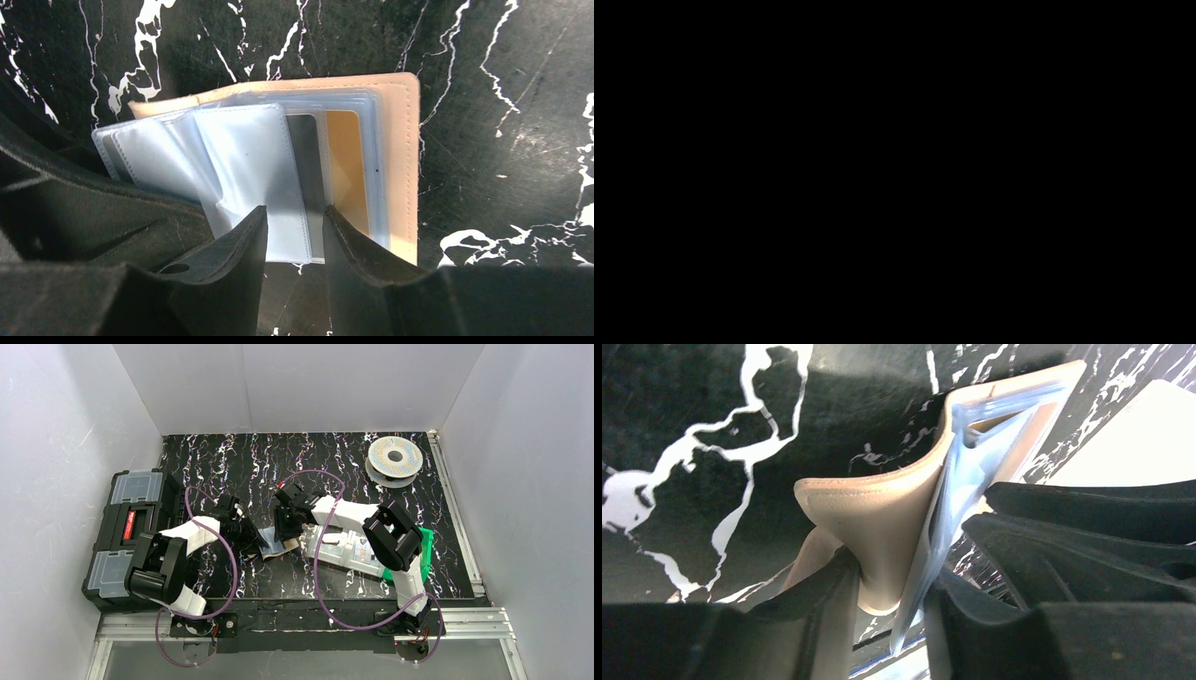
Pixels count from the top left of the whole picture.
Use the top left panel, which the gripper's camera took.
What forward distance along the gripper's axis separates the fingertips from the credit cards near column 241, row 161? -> 1.6 cm
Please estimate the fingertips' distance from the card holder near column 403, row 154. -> 5.7 cm
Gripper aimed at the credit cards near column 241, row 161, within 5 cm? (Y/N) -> Y
